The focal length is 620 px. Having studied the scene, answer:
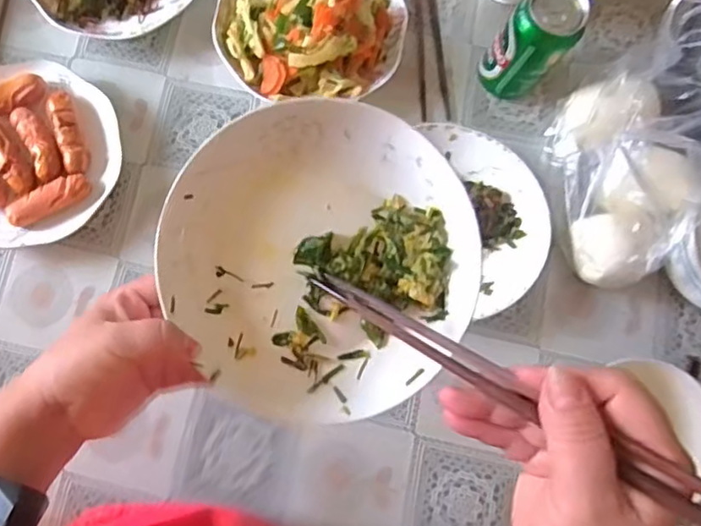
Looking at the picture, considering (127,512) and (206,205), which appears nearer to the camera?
(206,205)

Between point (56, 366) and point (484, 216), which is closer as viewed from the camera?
point (56, 366)

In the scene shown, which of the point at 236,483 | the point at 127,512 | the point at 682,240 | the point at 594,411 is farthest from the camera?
the point at 682,240

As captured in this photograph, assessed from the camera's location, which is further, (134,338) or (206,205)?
(206,205)

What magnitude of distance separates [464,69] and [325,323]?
43.0 cm

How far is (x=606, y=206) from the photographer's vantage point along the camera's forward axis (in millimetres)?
643

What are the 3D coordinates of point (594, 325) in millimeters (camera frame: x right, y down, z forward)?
(232, 63, 688)

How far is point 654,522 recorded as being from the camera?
0.296 metres

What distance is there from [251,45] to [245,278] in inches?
13.24

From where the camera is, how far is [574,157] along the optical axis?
682mm

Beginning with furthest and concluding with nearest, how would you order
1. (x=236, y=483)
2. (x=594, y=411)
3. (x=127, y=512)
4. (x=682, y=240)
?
(x=682, y=240) > (x=236, y=483) > (x=127, y=512) > (x=594, y=411)

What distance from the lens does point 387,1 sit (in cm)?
70.8

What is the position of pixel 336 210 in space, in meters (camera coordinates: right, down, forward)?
(-0.013, -0.035, 0.415)

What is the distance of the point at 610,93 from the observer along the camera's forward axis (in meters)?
0.659

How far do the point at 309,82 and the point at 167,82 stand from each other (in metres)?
0.159

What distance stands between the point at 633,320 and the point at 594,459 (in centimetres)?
43.1

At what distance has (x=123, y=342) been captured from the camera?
1.092 ft

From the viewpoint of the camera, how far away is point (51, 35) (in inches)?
25.50

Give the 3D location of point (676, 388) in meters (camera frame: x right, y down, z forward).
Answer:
(0.280, 0.114, 0.633)

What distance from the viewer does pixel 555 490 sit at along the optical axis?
0.306 metres

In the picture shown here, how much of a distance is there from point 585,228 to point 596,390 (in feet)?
1.183

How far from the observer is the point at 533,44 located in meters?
0.652

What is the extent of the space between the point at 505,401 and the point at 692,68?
0.499 m
